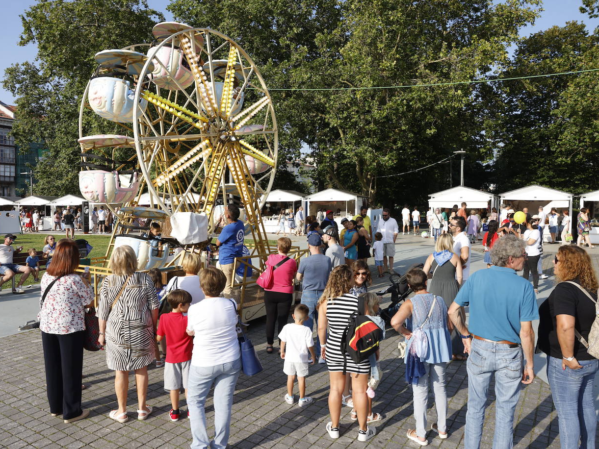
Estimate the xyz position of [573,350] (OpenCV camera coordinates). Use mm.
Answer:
(2037, 938, 3272)

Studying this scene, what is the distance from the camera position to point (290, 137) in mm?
26517

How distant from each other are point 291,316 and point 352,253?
306 centimetres

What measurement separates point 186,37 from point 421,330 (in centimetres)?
691

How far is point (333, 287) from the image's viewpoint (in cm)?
393

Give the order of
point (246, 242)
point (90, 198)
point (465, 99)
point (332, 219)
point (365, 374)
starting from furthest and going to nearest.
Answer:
point (465, 99) → point (246, 242) → point (332, 219) → point (90, 198) → point (365, 374)

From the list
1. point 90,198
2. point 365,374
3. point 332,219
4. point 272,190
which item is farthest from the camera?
point 272,190

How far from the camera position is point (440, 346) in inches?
153

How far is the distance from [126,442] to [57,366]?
1.06 metres

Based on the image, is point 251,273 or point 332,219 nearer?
point 251,273

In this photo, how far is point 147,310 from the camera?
4.20 m

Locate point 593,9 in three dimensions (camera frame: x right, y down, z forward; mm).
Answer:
(15735, -11518, 23580)

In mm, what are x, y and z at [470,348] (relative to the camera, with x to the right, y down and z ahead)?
(1378, 997, 3547)

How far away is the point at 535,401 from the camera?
4727 mm

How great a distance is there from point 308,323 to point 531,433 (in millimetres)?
2492

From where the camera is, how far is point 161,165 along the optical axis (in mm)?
9055

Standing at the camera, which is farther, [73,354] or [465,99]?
[465,99]

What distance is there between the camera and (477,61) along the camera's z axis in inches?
863

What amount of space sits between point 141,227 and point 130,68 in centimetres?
304

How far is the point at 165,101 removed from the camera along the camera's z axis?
753 cm

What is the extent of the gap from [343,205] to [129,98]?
1003 inches

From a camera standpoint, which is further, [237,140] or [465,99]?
[465,99]

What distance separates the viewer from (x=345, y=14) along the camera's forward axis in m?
25.0
